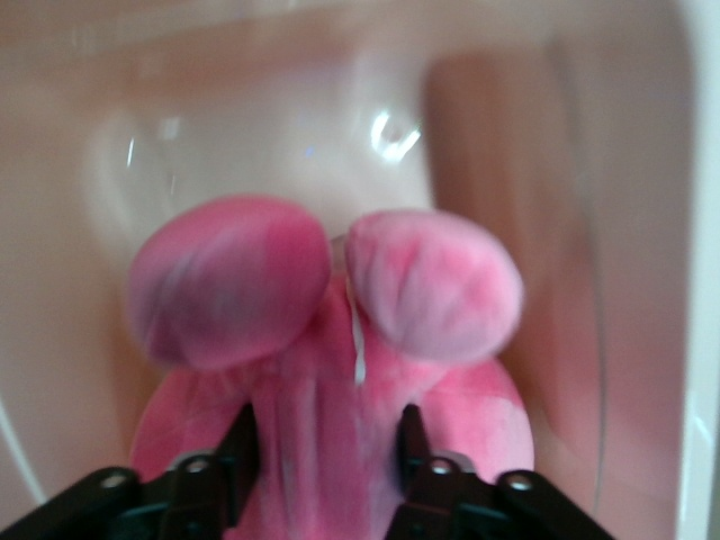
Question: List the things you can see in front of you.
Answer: I see a pink plush item, a pale shiny container and my black gripper fingers.

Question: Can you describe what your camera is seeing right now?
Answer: I'm looking down into a pale, glossy bin or tub with light reflecting off its surface. A pink plush item with two rounded parts sticking out is inside it, and my two black gripper fingers are at the bottom of the view, over the plush.

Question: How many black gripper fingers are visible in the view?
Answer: Two black gripper fingers are visible.

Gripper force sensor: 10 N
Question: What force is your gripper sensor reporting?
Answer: 10 N

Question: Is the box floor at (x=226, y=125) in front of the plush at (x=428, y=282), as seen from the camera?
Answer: No.

